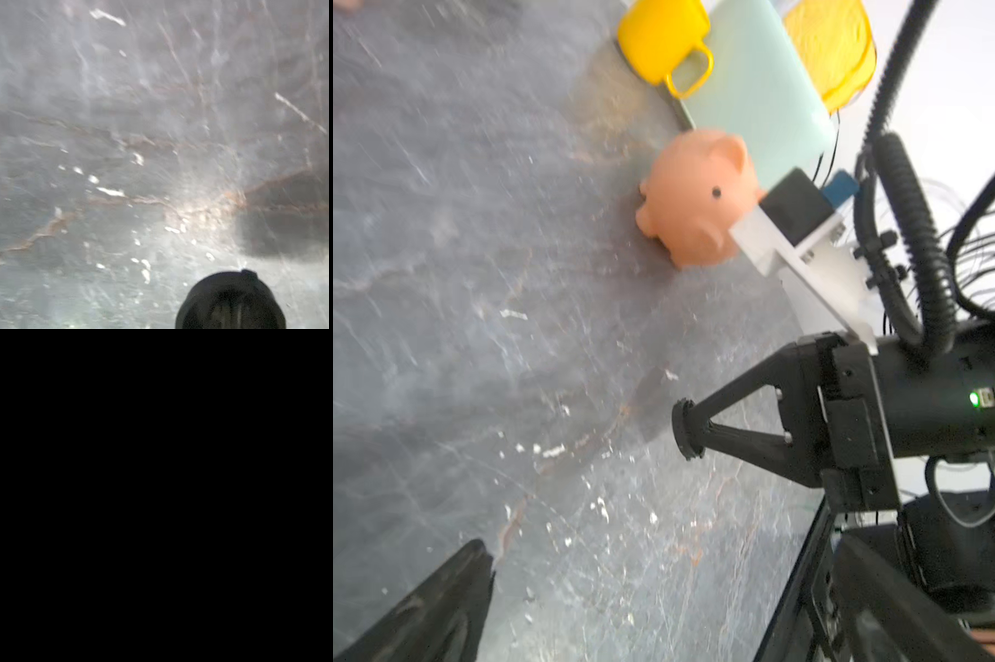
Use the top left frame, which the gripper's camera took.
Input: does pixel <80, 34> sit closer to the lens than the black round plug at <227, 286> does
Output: Nope.
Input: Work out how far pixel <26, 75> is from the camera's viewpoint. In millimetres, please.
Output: Around 154 millimetres.
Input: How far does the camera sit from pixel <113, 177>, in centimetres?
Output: Around 14.7 centimetres.
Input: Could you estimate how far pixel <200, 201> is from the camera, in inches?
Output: Around 5.1 inches.
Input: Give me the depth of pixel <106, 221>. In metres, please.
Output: Around 0.155 metres.
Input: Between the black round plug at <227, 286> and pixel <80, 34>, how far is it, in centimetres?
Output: Around 11.5 centimetres.
